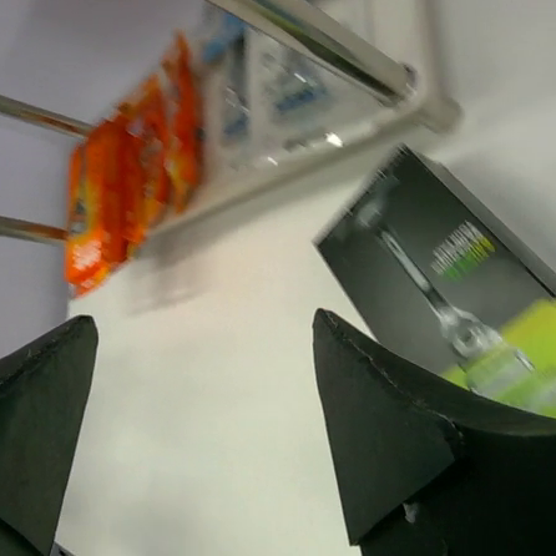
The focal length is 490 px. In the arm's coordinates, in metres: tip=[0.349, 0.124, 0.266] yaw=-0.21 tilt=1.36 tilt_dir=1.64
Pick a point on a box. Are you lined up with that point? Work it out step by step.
Box: pixel (444, 284)
Spot straight below the gripper: (494, 368)
Gap right in the picture: about -0.018 m
Gap up in the picture: about 0.049 m
Picture right, in the arm's axes = (cos(yaw), sin(yaw)) = (cos(-0.21), sin(-0.21)) = (0.978, -0.208)
Picture up, in the arm's axes = (-sin(yaw), cos(yaw)) = (0.208, 0.978)
Move = gap right * picture right + gap up * picture up = -0.018 * (0.978, -0.208) + 0.049 * (0.208, 0.978) = (-0.007, 0.052) m
New position = tip + move = (0.349, 0.124) + (-0.007, 0.052) = (0.342, 0.176) m
Distance to move = sqrt((-0.007)^2 + 0.052^2) = 0.052 m
Lined up (within 0.02 m)? 0.052 >= 0.02, so no
